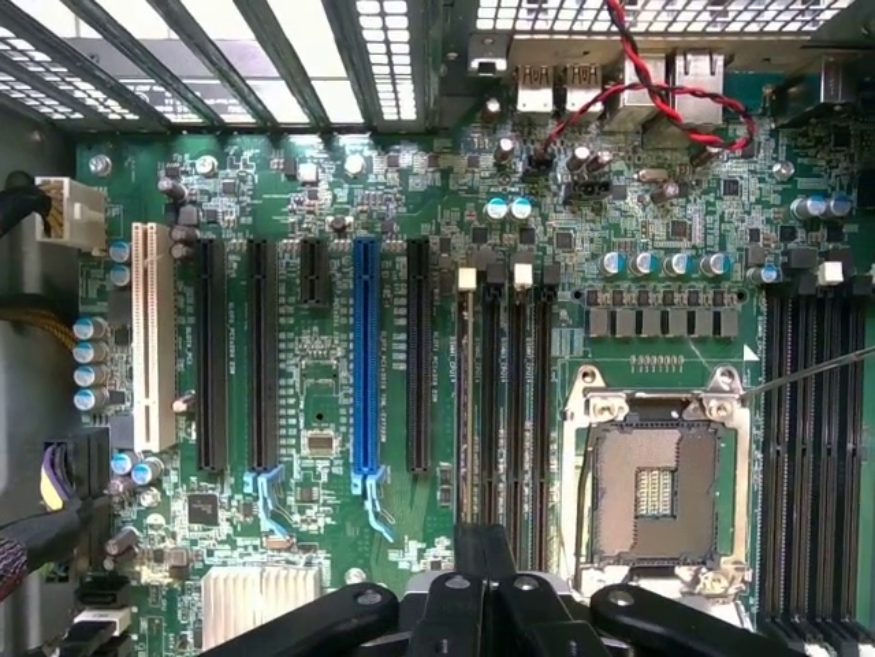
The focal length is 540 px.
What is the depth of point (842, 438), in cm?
21.7
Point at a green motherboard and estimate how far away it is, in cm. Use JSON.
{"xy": [328, 190], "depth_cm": 21.4}
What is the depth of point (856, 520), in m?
0.22
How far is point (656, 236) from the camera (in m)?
0.22
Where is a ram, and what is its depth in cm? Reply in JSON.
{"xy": [468, 409], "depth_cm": 19.3}
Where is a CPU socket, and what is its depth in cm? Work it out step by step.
Location: (658, 479)
Endpoints: (561, 478), (749, 481)
Size in pixels = sqrt((749 - 561)^2 + (481 - 478)^2) = 188 px
True size: about 7.8 cm
Distance from the camera = focal length * true size / size in pixels = 540 * 7.8 / 188 = 22.4 cm
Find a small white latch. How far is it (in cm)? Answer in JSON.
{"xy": [468, 278], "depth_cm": 19.6}
